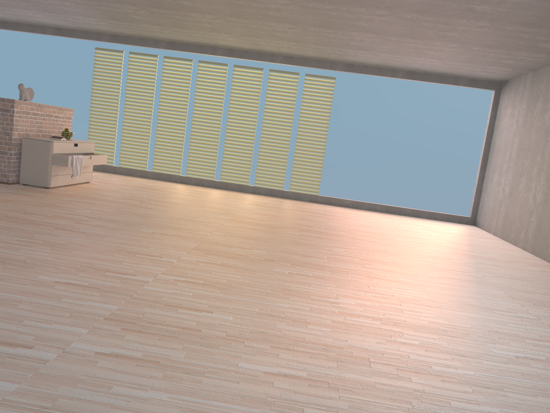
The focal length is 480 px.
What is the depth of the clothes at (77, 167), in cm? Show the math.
Edges: (78, 155), (78, 179)
Actual size: about 32.0 cm
Apparent size = 179 - 155 = 24 px
Depth = focal length * actual size / apparent size = 480 * 32.0 / 24 = 640.0 cm
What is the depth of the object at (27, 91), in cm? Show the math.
Edges: (22, 83), (22, 100)
Actual size: about 22.2 cm
Apparent size = 100 - 83 = 17 px
Depth = focal length * actual size / apparent size = 480 * 22.2 / 17 = 626.8 cm
